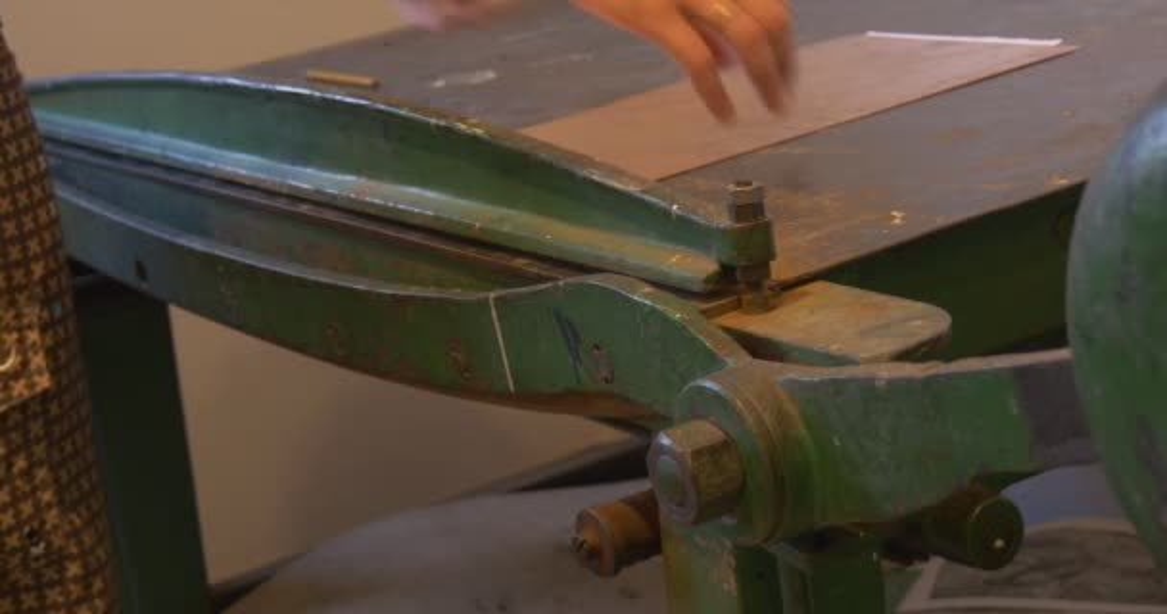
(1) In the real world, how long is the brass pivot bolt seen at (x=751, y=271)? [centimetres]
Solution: 7.9 cm.
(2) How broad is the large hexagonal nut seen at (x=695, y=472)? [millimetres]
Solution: 54 mm.
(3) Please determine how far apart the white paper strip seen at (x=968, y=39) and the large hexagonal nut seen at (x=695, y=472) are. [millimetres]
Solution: 874 mm.
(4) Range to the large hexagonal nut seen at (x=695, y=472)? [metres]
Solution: 1.398 m.
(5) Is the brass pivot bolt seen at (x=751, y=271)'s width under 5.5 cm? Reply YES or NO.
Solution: YES.
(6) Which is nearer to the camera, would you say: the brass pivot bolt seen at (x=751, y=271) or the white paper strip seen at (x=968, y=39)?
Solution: The brass pivot bolt.
